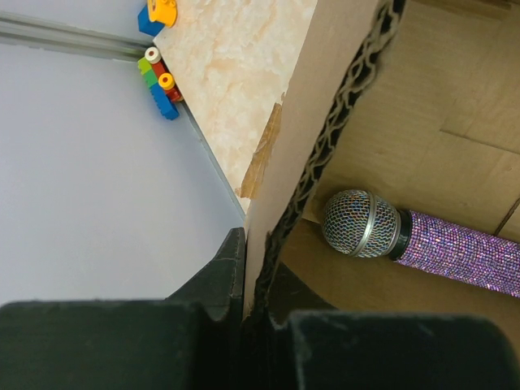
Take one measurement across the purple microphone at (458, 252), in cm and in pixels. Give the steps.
Physical size ~ 3.8 cm
Edge pixels: (452, 278), (465, 227)
Size in pixels = sqrt((465 - 452)**2 + (278 - 227)**2) = 53 px
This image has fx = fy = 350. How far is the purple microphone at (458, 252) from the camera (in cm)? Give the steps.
Depth = focal length * physical size / size in pixels = 350 * 3.8 / 53 = 25.1 cm
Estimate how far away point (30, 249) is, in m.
0.395
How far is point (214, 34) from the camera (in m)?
0.539
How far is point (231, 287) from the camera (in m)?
0.087
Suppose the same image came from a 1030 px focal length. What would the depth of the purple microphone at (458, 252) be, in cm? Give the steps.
Depth = focal length * physical size / size in pixels = 1030 * 3.8 / 53 = 73.8 cm
